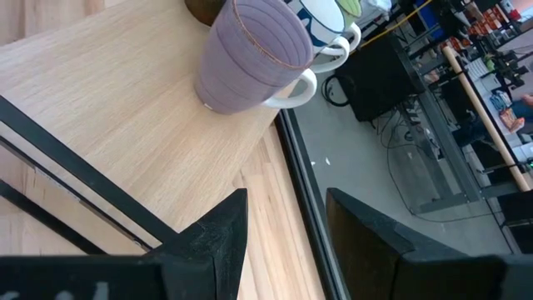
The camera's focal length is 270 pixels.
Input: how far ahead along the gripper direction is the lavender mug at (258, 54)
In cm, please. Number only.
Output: 12.2
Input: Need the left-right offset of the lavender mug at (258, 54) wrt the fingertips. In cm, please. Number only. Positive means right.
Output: -1.6
